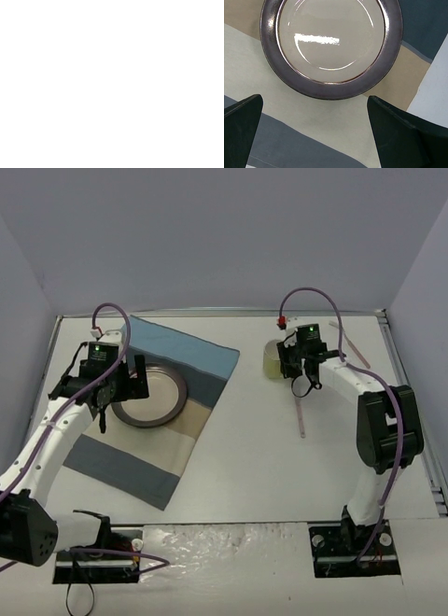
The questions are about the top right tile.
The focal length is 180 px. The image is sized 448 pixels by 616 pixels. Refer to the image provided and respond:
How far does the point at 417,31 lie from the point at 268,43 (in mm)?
248

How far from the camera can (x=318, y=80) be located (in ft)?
0.965

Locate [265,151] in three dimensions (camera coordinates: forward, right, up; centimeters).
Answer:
(30.9, -12.5, -12.1)

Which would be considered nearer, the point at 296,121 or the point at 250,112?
the point at 250,112

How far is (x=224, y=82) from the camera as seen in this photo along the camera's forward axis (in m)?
0.283

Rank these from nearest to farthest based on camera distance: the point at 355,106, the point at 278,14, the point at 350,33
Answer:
the point at 278,14
the point at 350,33
the point at 355,106

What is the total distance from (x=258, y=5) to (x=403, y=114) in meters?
0.276

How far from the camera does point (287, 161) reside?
1.038ft

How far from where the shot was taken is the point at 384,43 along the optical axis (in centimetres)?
29.5

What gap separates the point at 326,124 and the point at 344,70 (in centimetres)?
10.0

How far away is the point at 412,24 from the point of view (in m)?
0.309

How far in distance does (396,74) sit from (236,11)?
11.23 inches

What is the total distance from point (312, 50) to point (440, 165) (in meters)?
0.251

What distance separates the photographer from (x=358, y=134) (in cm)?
32.4

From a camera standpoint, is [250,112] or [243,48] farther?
[243,48]

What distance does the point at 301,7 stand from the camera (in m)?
0.277

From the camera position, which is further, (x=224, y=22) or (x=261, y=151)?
(x=261, y=151)

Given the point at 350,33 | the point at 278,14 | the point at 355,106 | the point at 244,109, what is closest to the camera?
the point at 244,109

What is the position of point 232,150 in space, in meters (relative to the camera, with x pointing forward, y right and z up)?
(0.098, -0.059, -0.039)

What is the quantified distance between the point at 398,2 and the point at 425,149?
26.8 centimetres

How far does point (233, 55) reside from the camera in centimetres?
27.9

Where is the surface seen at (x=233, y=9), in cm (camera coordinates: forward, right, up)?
(26.9, -16.6, 12.1)

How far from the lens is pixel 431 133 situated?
7.4 cm
